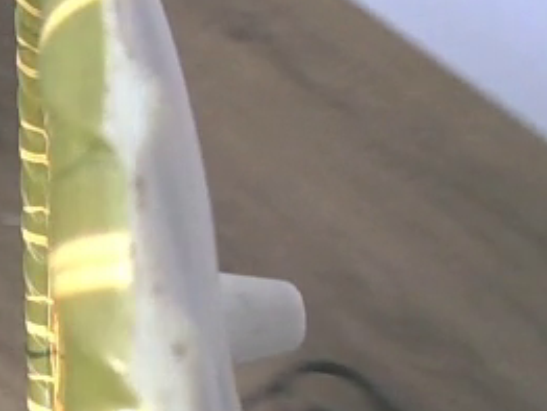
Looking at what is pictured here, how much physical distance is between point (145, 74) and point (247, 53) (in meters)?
0.506

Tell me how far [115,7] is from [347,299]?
0.405 metres

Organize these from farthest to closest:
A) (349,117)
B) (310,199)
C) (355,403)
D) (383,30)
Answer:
(383,30) → (349,117) → (310,199) → (355,403)

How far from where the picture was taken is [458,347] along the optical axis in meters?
0.461

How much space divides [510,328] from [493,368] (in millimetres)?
29

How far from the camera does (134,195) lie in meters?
0.067

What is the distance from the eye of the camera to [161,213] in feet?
0.222

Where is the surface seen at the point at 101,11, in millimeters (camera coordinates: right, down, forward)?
(-16, -18, 73)

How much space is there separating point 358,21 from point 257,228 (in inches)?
7.90

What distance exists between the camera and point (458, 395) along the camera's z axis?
44.5 centimetres

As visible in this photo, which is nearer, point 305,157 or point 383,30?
point 305,157

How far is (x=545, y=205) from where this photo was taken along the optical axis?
52.9 centimetres

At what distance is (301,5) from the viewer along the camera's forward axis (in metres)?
0.603

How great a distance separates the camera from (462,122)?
55.9cm

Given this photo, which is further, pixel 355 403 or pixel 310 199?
pixel 310 199

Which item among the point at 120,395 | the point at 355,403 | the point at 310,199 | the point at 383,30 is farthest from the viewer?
the point at 383,30

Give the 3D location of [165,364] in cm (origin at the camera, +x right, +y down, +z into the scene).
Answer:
(-0.8, 1.2, 6.2)

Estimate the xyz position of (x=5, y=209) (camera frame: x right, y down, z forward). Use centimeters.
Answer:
(-15.8, 0.3, 46.7)

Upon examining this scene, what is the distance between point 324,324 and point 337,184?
0.098m

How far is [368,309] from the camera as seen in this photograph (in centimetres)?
46.7

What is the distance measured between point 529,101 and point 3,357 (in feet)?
1.227

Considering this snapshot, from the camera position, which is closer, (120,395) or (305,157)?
(120,395)

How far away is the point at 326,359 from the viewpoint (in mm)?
445
